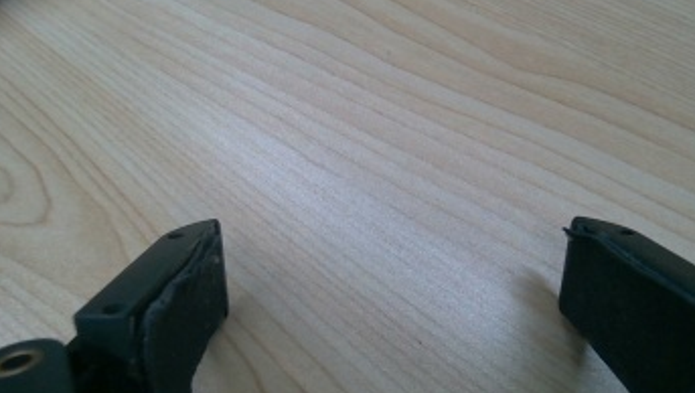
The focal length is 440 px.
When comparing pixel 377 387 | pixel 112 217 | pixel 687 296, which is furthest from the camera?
pixel 112 217

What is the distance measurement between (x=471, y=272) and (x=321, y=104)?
66 mm

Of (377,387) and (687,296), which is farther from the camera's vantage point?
(377,387)

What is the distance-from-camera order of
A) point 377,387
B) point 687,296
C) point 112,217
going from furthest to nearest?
point 112,217
point 377,387
point 687,296

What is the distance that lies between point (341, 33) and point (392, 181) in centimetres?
6.0

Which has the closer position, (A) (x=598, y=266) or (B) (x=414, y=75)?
(A) (x=598, y=266)

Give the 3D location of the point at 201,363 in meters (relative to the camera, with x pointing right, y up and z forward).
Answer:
(-0.033, -0.038, 0.099)

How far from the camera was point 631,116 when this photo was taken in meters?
0.13

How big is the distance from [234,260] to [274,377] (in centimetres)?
3.1

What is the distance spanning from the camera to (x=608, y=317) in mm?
75

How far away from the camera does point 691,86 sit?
0.455ft

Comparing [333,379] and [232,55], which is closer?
[333,379]

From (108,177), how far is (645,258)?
4.99 inches

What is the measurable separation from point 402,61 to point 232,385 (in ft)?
0.35

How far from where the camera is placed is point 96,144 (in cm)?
12.8

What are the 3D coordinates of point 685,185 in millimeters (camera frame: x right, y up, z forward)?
(95, 3, 120)

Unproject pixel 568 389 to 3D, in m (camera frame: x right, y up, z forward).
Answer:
(0.049, -0.043, 0.095)

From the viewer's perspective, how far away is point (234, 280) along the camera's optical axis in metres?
0.11

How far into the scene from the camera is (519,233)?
0.373 ft

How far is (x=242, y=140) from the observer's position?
0.423ft

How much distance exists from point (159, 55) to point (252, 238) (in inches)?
2.95

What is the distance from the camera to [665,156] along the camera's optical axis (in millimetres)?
125

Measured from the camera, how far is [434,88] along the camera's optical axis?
0.455 feet
